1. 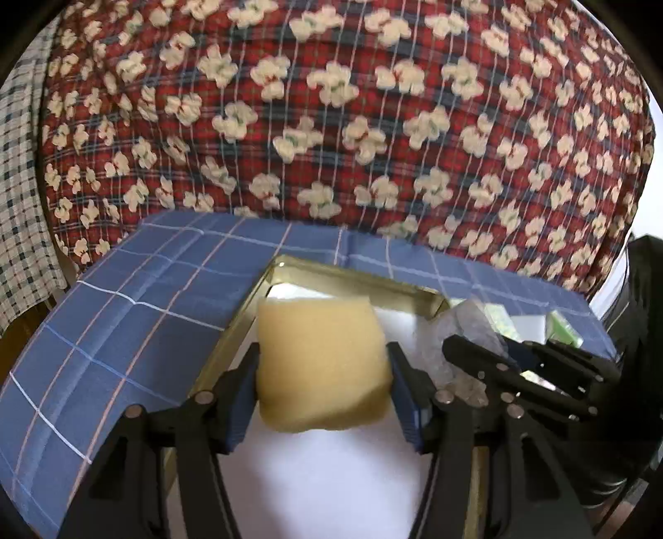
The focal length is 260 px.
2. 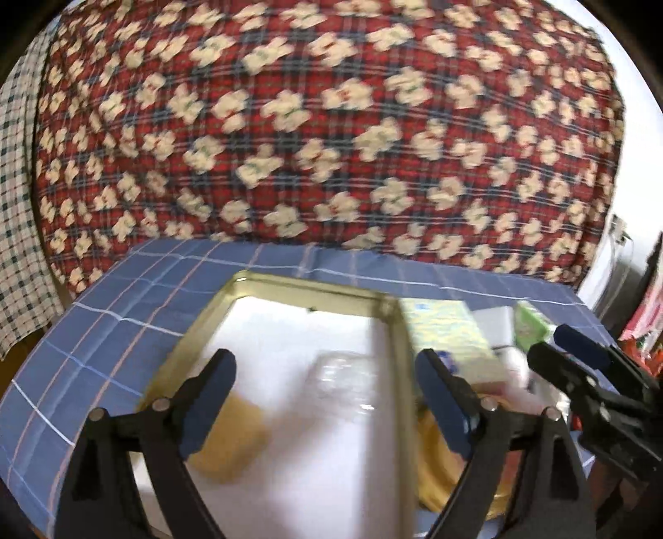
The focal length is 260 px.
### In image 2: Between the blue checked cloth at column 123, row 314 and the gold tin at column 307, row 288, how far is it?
I'd say 260 mm.

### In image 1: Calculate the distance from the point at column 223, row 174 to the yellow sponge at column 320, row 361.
Somewhere around 414 mm.

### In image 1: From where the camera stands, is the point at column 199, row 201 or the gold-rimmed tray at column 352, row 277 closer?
The gold-rimmed tray at column 352, row 277.

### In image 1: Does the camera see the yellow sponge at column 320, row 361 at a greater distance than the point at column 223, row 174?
No

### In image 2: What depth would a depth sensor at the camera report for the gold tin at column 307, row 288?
The camera is 303 mm from the gold tin at column 307, row 288.

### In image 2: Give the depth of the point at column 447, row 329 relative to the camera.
Somewhere near 237 mm.

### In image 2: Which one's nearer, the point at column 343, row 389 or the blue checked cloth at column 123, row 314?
I'd say the point at column 343, row 389.

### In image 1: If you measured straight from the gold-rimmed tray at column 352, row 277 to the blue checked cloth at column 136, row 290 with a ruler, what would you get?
That's roughly 266 mm.

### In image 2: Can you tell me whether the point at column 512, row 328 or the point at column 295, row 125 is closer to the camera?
The point at column 512, row 328 is in front.

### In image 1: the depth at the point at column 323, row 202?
421 mm or so.

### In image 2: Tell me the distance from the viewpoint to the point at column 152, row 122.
The depth is 321 mm.

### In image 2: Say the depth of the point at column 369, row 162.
Maybe 388 mm.

